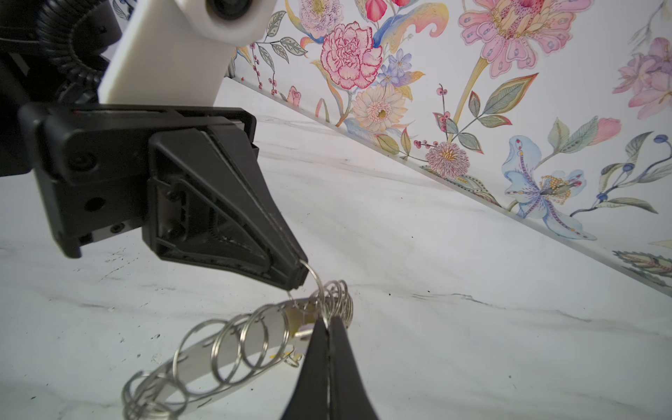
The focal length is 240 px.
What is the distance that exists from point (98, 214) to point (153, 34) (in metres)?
0.074

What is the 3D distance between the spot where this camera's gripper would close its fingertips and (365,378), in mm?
245

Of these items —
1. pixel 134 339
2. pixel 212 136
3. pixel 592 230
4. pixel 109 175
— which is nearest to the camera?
pixel 109 175

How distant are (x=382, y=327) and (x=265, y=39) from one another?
703mm

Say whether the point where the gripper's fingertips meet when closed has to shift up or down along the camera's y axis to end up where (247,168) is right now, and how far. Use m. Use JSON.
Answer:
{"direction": "up", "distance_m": 0.064}

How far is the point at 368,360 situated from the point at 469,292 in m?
0.190

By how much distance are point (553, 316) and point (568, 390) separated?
89 mm

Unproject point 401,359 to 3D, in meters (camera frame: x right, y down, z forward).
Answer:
(0.095, 0.191, 0.297)

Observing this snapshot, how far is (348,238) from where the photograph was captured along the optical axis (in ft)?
1.330

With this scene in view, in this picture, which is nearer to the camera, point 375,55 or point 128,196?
point 128,196

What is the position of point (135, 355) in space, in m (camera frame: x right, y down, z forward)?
(-0.224, 0.172, 0.274)

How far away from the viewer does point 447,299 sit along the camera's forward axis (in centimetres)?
35.1

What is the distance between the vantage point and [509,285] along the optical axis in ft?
1.232

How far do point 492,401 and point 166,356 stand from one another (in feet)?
1.275

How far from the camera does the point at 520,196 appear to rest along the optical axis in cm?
48.1

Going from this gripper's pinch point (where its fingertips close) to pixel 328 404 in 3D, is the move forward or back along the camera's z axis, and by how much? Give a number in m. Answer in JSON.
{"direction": "back", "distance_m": 0.035}

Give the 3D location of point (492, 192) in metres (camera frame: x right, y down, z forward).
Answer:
(0.359, -0.012, 0.507)

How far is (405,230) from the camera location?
0.428m

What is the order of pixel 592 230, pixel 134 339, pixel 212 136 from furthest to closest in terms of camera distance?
pixel 592 230 > pixel 134 339 > pixel 212 136

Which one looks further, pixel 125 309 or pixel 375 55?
pixel 375 55

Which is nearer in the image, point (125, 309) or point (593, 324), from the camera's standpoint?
point (125, 309)

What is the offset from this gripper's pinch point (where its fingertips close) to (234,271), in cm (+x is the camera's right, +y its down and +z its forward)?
(-4.5, -1.7, 2.1)

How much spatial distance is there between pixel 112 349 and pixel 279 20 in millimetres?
676

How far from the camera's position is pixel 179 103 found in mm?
121

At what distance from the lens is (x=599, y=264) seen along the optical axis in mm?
416

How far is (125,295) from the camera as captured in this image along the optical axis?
314 millimetres

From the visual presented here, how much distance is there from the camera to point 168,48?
96mm
